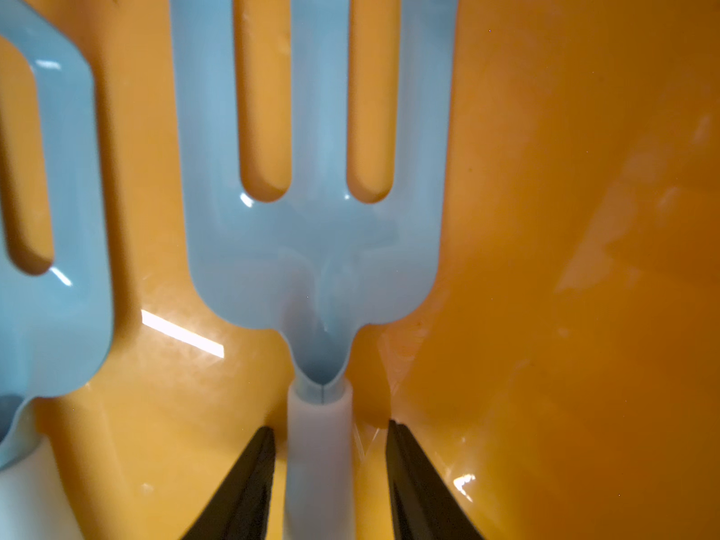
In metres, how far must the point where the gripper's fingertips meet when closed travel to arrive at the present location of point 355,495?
0.020

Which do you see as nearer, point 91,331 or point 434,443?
point 91,331

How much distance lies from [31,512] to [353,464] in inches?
3.57

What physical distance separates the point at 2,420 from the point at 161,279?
2.05 inches

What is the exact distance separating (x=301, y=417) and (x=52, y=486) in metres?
0.077

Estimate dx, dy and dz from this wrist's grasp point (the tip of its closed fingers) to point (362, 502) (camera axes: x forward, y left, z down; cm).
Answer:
(0.6, -0.7, 2.2)

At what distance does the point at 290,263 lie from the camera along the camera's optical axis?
81 mm

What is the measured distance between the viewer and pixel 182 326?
0.084m

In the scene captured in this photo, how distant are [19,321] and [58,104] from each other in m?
0.052

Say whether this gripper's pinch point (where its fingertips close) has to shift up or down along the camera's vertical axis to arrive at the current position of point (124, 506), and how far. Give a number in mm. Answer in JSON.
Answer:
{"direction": "down", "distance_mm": 24}

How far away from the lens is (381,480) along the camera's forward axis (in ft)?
0.333

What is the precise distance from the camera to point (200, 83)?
0.221 feet

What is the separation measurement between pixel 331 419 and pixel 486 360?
0.052 metres

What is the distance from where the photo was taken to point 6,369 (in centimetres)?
7.2

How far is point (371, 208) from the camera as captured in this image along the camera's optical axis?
0.080 m

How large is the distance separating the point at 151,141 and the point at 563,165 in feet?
0.353

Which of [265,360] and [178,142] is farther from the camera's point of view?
[265,360]

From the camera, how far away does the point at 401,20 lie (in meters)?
0.072

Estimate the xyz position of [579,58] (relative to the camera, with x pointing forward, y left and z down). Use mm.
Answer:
(81, -55, -50)

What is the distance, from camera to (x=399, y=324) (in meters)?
0.092

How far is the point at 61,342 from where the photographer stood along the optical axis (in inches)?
2.89

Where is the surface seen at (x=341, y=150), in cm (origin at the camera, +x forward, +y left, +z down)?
(7.6, 0.5, -2.8)

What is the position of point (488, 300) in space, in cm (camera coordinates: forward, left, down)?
(9.4, -3.8, 0.8)

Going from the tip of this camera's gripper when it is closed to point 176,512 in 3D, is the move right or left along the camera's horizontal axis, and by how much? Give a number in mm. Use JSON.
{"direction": "left", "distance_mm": 57}
